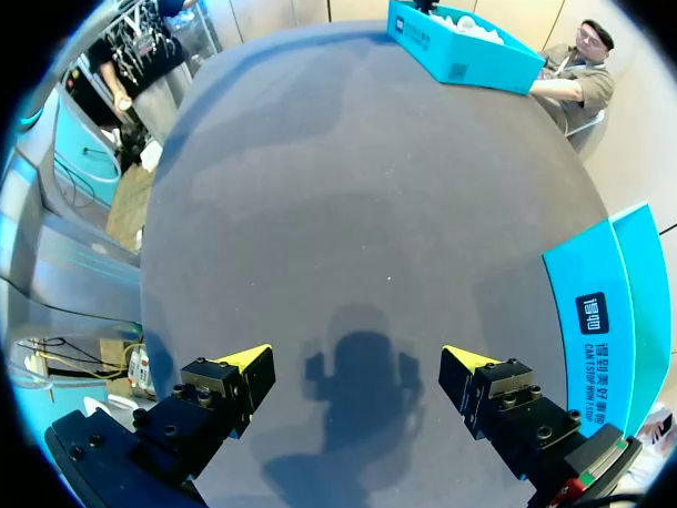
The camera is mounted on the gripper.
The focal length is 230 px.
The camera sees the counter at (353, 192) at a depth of 30 centimeters.
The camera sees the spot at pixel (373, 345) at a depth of 24 centimeters.
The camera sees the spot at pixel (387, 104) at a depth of 36 centimeters.
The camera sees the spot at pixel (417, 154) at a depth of 32 centimeters.
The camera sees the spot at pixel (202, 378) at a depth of 7 centimeters.
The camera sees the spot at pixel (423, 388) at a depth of 22 centimeters.
